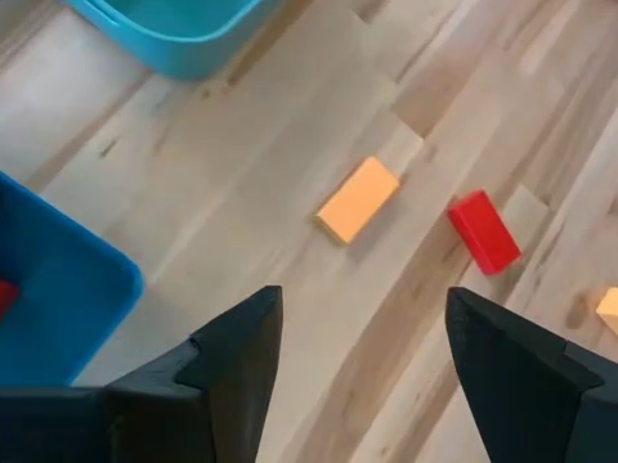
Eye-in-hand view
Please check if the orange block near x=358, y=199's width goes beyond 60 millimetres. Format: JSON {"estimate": false}
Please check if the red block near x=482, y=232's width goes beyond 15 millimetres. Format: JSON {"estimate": true}
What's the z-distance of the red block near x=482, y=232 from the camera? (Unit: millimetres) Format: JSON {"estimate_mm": 316}
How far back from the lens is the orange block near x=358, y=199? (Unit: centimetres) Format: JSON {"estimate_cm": 29.1}
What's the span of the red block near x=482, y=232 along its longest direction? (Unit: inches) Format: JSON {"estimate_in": 2.5}
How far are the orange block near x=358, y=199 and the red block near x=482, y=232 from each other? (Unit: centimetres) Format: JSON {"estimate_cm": 10.1}
